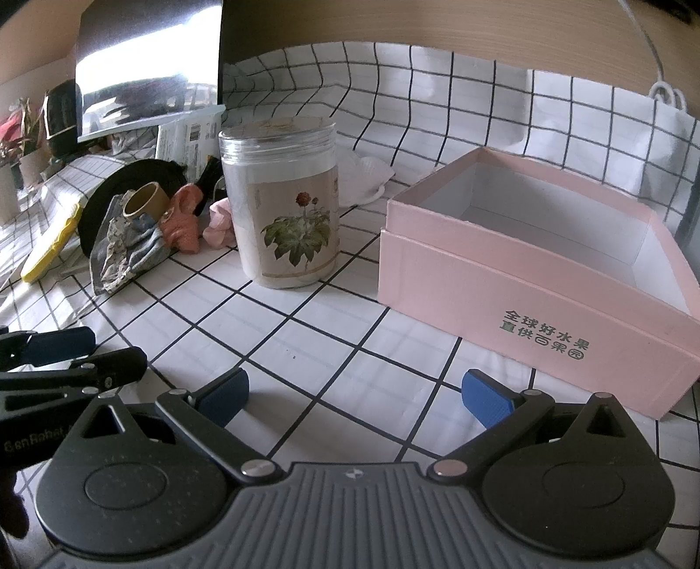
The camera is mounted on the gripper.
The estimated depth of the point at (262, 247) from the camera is 7.8 inches.
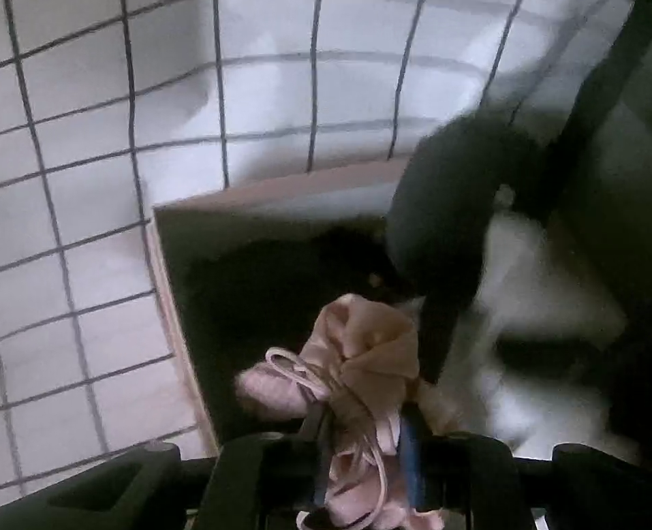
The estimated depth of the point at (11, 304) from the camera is 8.4 inches.
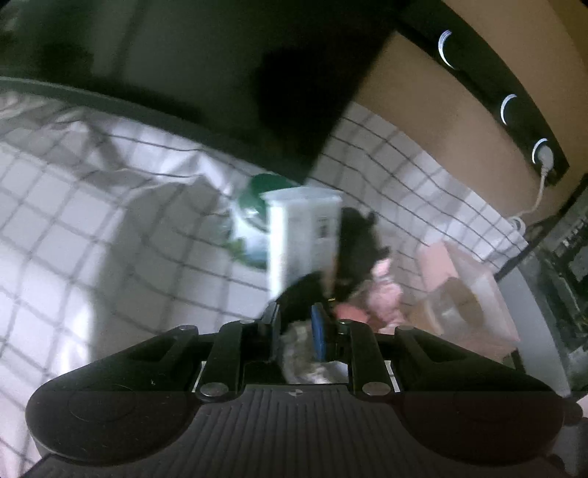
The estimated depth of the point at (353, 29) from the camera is 7.1 inches.
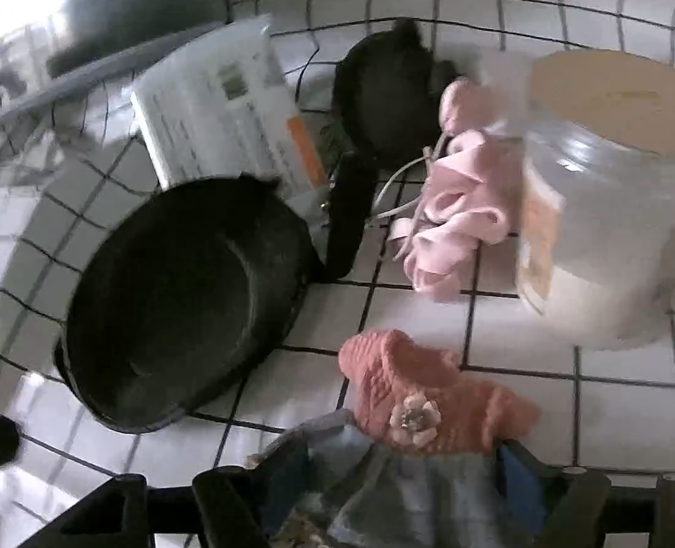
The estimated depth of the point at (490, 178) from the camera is 7.2 inches.
